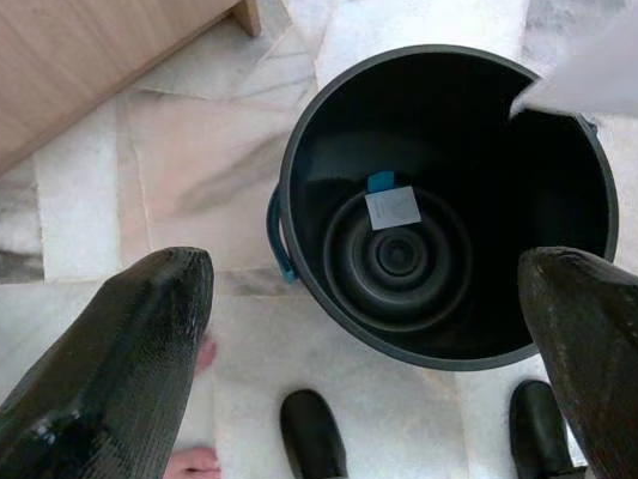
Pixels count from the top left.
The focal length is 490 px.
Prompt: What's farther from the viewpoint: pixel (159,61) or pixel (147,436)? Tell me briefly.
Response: Pixel (159,61), I'd say.

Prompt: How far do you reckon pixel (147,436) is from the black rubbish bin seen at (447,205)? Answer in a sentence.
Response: The distance is about 634 millimetres.

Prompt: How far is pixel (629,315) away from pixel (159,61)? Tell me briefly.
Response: About 774 millimetres apart.

